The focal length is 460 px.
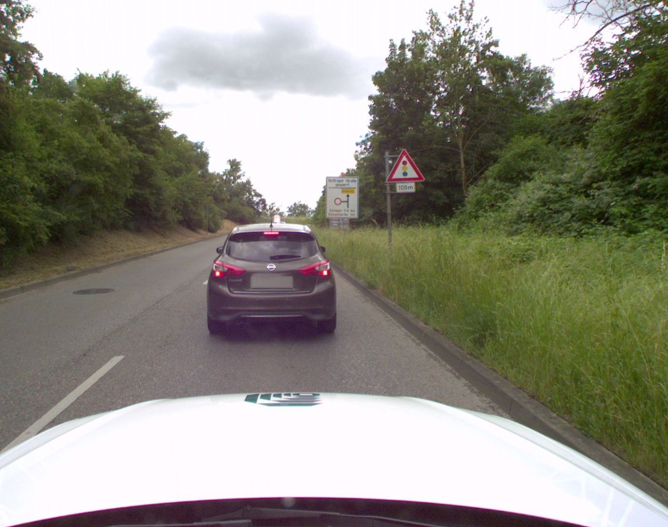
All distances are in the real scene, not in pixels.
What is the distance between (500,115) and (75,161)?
26.8 m

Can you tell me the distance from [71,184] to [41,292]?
5800 mm

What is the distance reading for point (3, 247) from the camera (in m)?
10.9

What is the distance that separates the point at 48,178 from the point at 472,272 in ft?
40.3

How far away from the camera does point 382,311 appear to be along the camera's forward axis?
7.98 metres

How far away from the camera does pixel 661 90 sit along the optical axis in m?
12.5

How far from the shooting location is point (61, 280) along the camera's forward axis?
35.6 ft

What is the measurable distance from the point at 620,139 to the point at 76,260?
57.2ft

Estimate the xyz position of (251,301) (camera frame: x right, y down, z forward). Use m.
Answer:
(-1.07, 0.46, 5.75)

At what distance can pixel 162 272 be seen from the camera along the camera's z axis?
1334cm

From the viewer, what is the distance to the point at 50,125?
45.5ft

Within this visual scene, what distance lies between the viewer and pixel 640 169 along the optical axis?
13.9 metres

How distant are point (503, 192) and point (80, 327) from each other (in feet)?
64.9

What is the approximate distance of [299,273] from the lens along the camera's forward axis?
6062mm

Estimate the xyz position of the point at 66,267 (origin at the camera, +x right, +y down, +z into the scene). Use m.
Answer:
(-8.01, 0.15, 12.84)

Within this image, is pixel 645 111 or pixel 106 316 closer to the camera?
pixel 106 316

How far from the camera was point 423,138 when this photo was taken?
30015mm

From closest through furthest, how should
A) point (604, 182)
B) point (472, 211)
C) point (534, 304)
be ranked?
point (534, 304) < point (604, 182) < point (472, 211)

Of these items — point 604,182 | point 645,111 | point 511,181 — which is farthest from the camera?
point 511,181

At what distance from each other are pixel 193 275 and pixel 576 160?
548 inches

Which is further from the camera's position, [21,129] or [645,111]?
[645,111]

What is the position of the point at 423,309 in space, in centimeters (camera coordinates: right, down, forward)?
(122, 63, 690)

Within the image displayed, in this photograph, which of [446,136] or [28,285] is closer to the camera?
[28,285]
